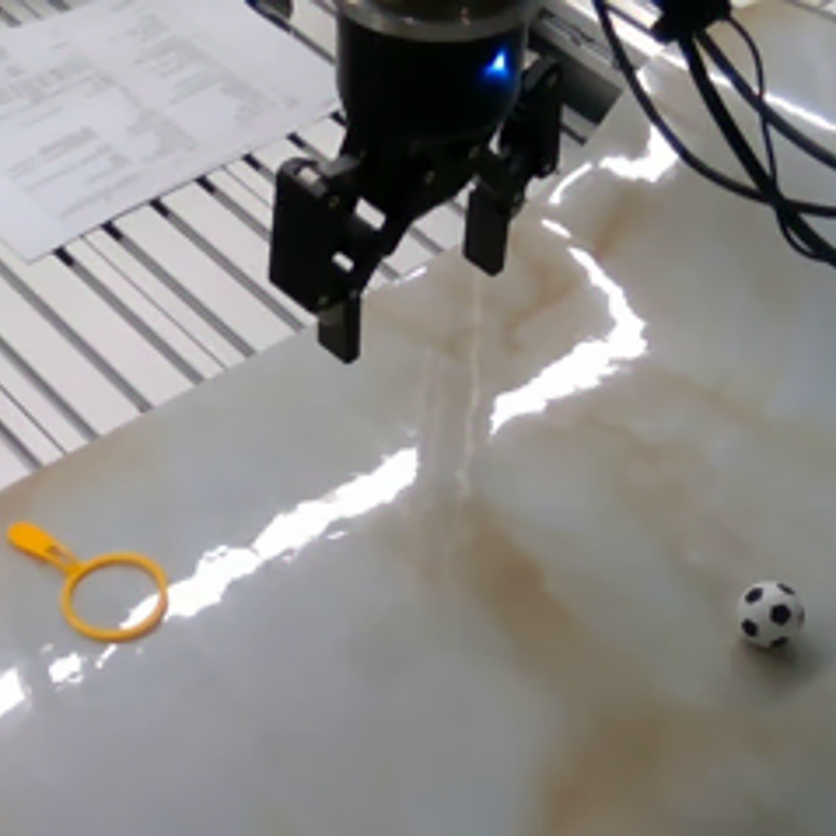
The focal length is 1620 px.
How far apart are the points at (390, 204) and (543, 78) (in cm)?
9.0
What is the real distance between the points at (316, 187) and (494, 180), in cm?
10.1
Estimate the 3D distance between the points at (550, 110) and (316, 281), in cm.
13.5
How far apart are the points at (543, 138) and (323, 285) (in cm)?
12.8
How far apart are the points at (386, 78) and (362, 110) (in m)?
0.021
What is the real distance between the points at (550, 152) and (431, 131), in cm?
11.0
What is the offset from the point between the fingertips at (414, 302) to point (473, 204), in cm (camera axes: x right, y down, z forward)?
2.7, -4.5, -0.2
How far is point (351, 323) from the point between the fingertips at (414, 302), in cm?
5.3
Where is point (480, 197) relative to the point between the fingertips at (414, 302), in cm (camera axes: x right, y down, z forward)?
3.0, -4.6, -0.7
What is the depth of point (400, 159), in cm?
65.7
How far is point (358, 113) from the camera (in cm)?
63.9
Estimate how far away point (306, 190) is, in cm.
63.9
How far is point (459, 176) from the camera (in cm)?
69.1
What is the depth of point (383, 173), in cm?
65.5
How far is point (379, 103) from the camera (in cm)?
62.8
